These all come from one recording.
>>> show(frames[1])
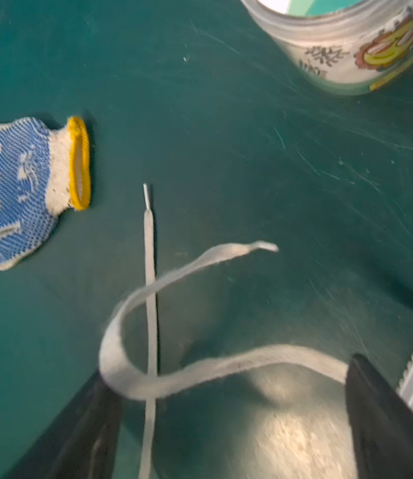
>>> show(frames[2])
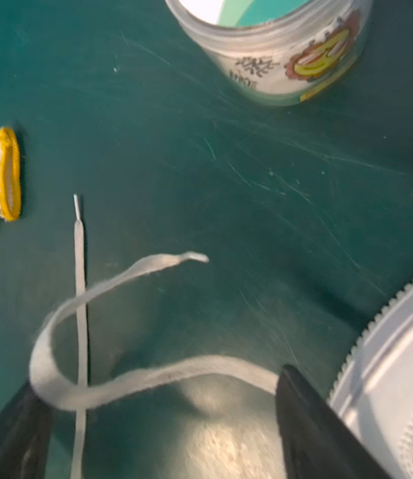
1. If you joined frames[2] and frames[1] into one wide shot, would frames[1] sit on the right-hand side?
no
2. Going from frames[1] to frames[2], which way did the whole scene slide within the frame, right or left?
left
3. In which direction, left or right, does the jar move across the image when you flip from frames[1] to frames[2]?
left
